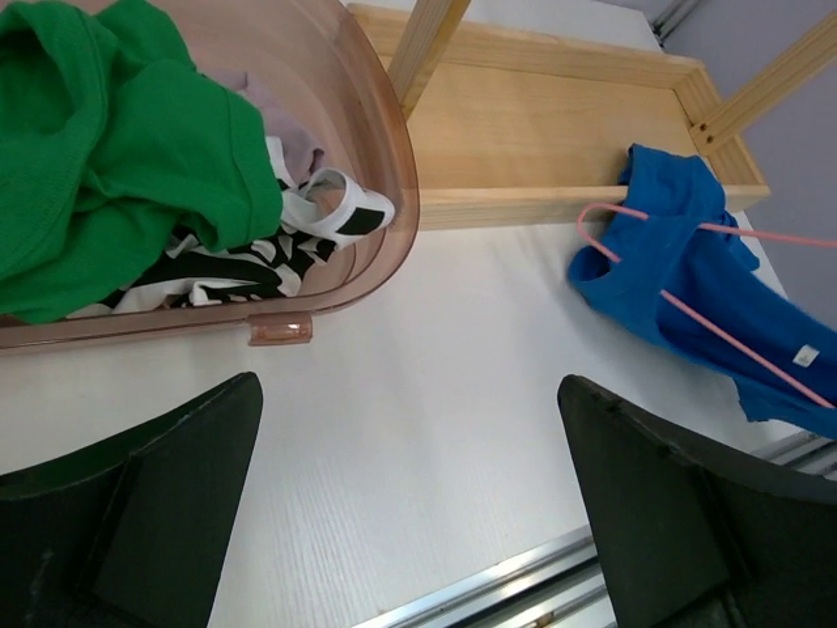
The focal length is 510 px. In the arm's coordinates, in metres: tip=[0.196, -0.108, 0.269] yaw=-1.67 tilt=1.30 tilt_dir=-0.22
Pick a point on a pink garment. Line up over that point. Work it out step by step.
Pink garment: pixel (304, 153)
Where the gripper would land: (278, 477)
Offset right in the image ≈ -0.018 m (measured in the arm's xy plane; from this camera angle, the point appears right of the landing spot)
Offset up in the image ≈ 0.242 m
Image right, in the arm's axes = (cos(yaw), sin(yaw)) = (cos(-1.67), sin(-1.67)) = (-0.099, -0.995)
Image up, in the arm's axes = (-sin(yaw), cos(yaw)) = (0.995, -0.099)
Move = offset right × image right + offset up × image up = -0.018 × (-0.099, -0.995) + 0.242 × (0.995, -0.099) = (0.243, -0.006) m
New position = tip + move = (0.196, -0.108) + (0.243, -0.006) = (0.439, -0.114) m
Length of the move = √(0.243² + (-0.006)²) = 0.243 m
Lined up before the move (within 0.02 m)? 0.243 ≥ 0.02, so no
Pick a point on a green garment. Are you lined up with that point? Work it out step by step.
Green garment: pixel (126, 147)
Where the gripper would land: (278, 477)
Offset right in the image ≈ -0.117 m
Offset up in the image ≈ 0.144 m
Image right, in the arm's axes = (cos(yaw), sin(yaw)) = (cos(-1.67), sin(-1.67)) = (-0.099, -0.995)
Image up, in the arm's axes = (-sin(yaw), cos(yaw)) = (0.995, -0.099)
Move = offset right × image right + offset up × image up = -0.117 × (-0.099, -0.995) + 0.144 × (0.995, -0.099) = (0.155, 0.102) m
New position = tip + move = (0.196, -0.108) + (0.155, 0.102) = (0.351, -0.006) m
Length of the move = √(0.155² + 0.102²) = 0.186 m
Lined up (within 0.02 m)? 0.186 ≥ 0.02, so no
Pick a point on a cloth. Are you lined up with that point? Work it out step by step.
Cloth: pixel (704, 267)
Where the gripper would land: (278, 477)
Offset right in the image ≈ 0.324 m
Offset up in the image ≈ 0.178 m
Image right, in the arm's axes = (cos(yaw), sin(yaw)) = (cos(-1.67), sin(-1.67)) = (-0.099, -0.995)
Image up, in the arm's axes = (-sin(yaw), cos(yaw)) = (0.995, -0.099)
Move = offset right × image right + offset up × image up = 0.324 × (-0.099, -0.995) + 0.178 × (0.995, -0.099) = (0.145, -0.340) m
New position = tip + move = (0.196, -0.108) + (0.145, -0.340) = (0.341, -0.448) m
Length of the move = √(0.145² + (-0.340)²) = 0.370 m
Lined up (within 0.02 m)? 0.370 ≥ 0.02, so no
